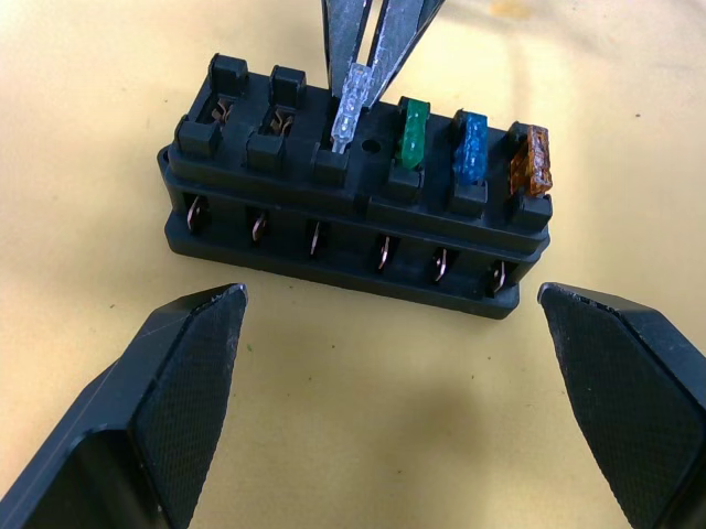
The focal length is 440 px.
distance from camera to the pale grey fuse at column 350, row 110: 10.4 cm
camera range to the surface at column 352, row 291: 12.4 cm
depth to the surface at column 334, row 493: 9.7 cm
viewer distance to the surface at column 425, row 148: 11.6 cm
